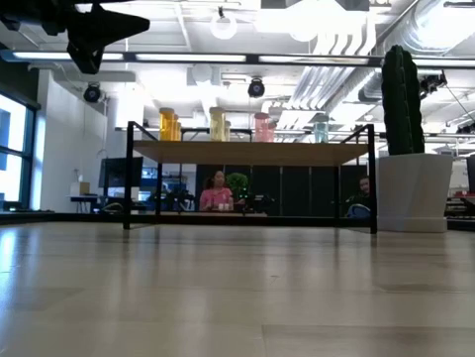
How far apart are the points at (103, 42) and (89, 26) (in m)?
0.022
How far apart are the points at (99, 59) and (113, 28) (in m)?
0.074
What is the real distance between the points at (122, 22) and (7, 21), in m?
0.114
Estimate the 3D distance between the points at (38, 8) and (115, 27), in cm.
7.3
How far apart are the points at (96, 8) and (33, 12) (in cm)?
6.9
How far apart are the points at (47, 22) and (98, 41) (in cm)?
4.9
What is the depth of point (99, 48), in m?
0.367
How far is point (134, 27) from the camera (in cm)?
35.3
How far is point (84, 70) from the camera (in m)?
0.406
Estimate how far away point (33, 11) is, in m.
0.316
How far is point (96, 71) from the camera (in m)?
0.407
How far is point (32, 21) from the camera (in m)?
0.331
